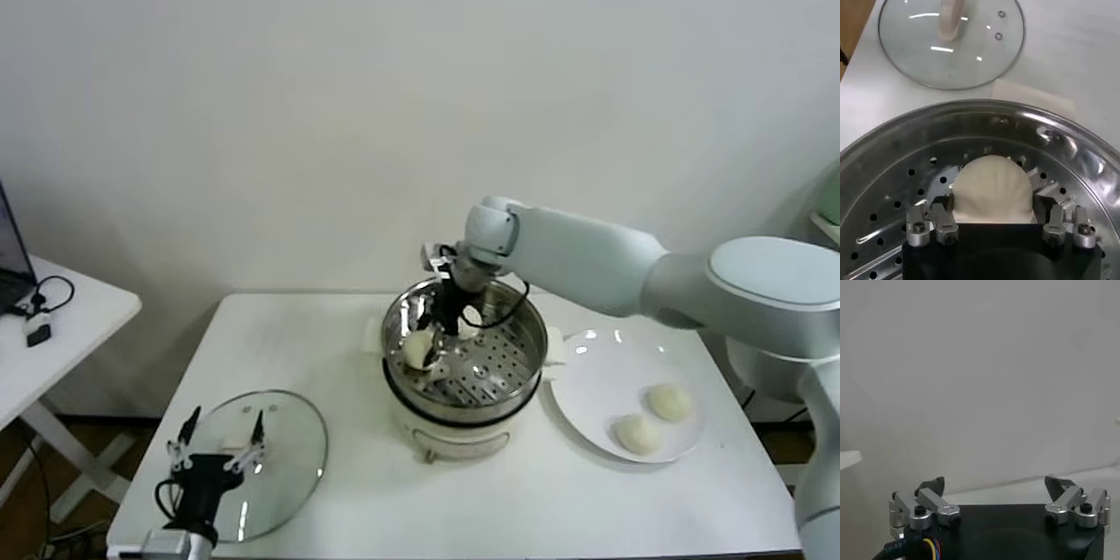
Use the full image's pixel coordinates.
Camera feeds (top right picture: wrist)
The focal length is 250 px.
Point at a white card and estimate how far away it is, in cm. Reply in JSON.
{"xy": [1031, 97], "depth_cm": 44.4}
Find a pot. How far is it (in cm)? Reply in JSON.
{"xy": [887, 163], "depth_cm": 23.8}
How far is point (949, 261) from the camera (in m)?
0.13
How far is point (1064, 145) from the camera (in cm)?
22.8
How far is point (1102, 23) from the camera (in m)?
0.51
